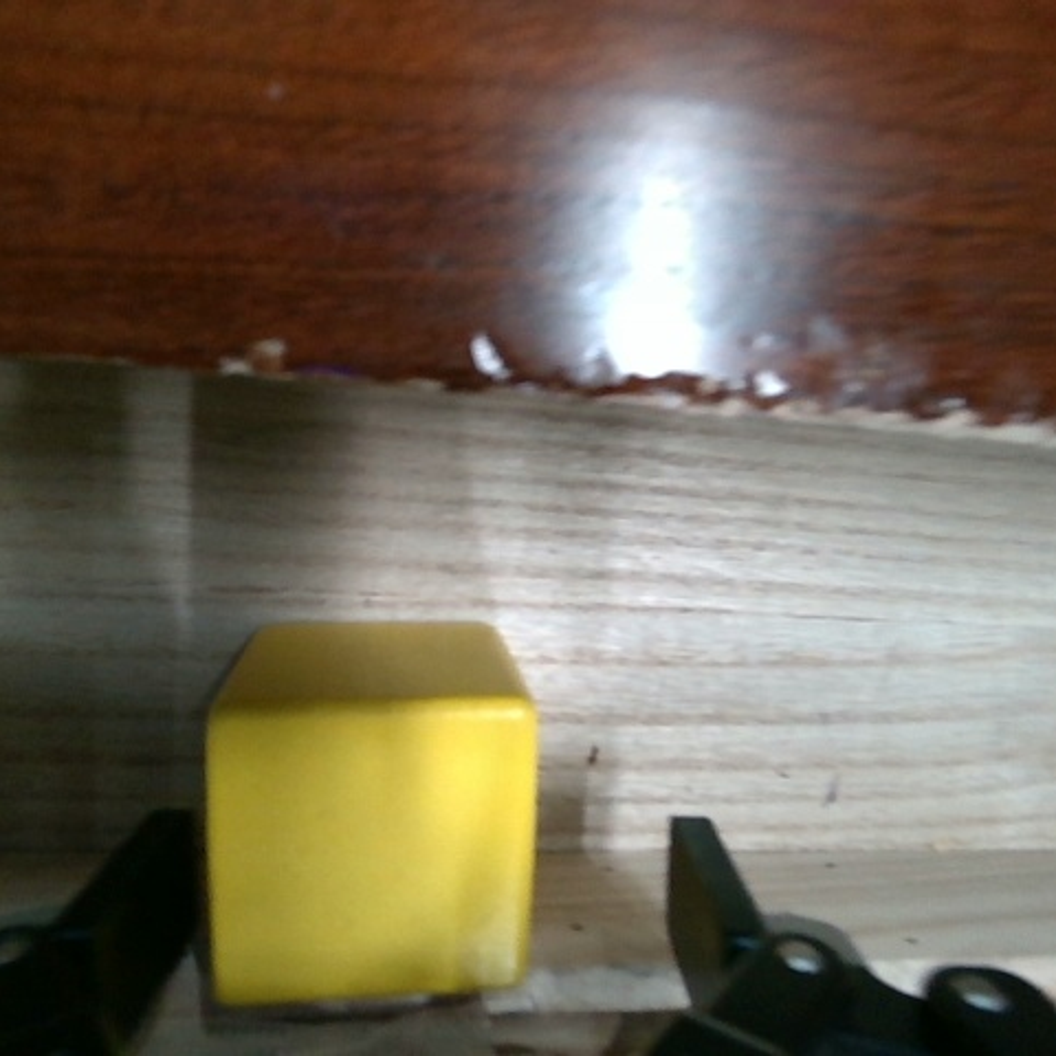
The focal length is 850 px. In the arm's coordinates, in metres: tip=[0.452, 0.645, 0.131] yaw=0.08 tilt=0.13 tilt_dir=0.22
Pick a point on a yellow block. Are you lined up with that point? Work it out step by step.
Yellow block: at (370, 812)
Where the gripper would land: (440, 841)
Gap right in the picture ≈ -0.012 m
Gap up in the picture ≈ 0.023 m
Picture right, in the arm's axes = (cos(yaw), sin(yaw)) = (cos(0.08), sin(0.08)) = (0.997, 0.080)
Picture up, in the arm's axes = (-sin(yaw), cos(yaw)) = (-0.080, 0.997)
Move = gap right × picture right + gap up × picture up = -0.012 × (0.997, 0.080) + 0.023 × (-0.080, 0.997) = (-0.014, 0.022) m
Target = tip + move = (0.452, 0.645) + (-0.014, 0.022) = (0.438, 0.667) m
Length of the move = √((-0.014)² + 0.022²) = 0.026 m
Lined up (within 0.02 m)? 0.026 ≥ 0.02, so no
